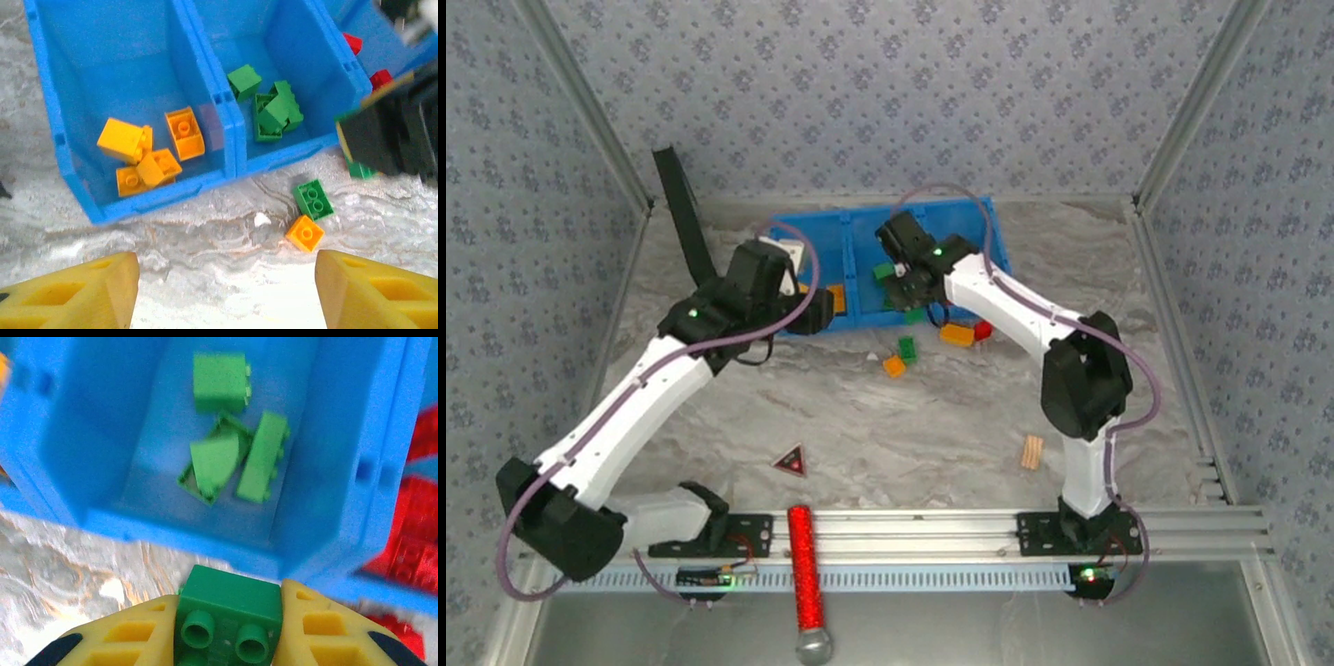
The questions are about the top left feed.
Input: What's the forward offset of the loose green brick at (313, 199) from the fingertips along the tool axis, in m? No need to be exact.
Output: 0.22 metres.
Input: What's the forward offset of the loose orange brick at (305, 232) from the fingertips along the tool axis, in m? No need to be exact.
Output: 0.19 metres.
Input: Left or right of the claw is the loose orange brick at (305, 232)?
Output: Right.
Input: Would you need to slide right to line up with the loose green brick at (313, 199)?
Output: Yes.
